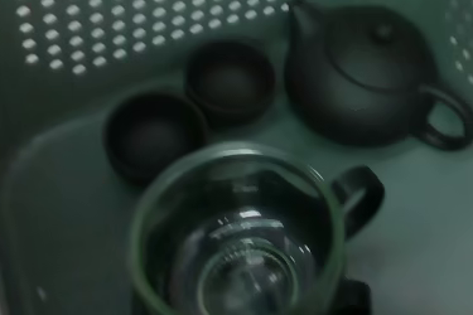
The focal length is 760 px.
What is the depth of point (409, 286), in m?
0.355
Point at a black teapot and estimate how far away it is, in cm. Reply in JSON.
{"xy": [361, 73], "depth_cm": 36.3}
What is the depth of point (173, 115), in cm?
37.4
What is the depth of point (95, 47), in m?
0.354
